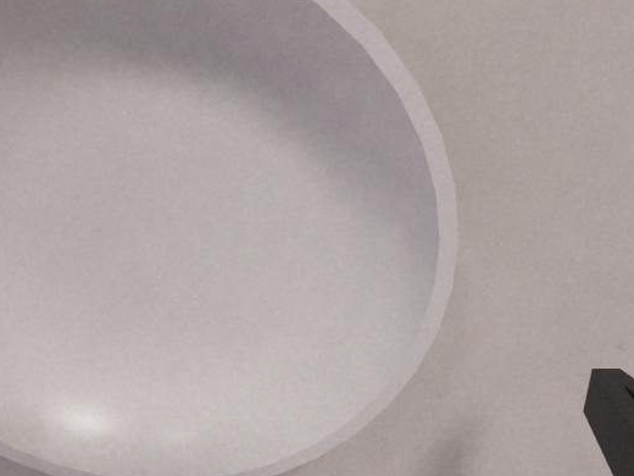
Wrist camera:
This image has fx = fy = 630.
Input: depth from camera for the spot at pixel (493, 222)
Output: around 12.0 centimetres
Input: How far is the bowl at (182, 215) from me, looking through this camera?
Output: around 11.4 centimetres
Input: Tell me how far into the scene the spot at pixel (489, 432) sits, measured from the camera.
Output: around 14.2 centimetres
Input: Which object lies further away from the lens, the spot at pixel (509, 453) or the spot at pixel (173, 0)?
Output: the spot at pixel (509, 453)
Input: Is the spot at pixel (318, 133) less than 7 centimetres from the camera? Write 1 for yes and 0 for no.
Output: 0
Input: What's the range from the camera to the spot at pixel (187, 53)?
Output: around 10.1 centimetres
